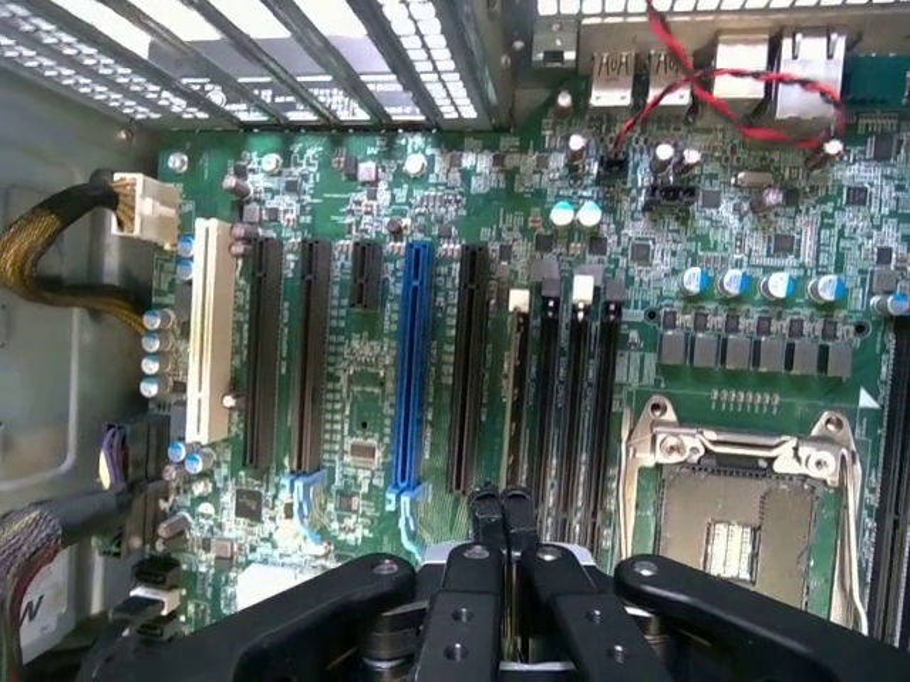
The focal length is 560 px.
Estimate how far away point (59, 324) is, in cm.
19.9
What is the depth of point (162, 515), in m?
0.230
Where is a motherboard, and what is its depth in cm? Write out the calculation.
Location: (643, 333)
Edges: (147, 357), (895, 355)
Apparent span = √((895 − 147)² + (357 − 355)²) = 748 px
Real span ≈ 27.0 cm
Distance from the camera = focal length × real span ÷ apparent span = 560 × 27.0 ÷ 748 = 20.2 cm
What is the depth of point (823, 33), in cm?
15.5
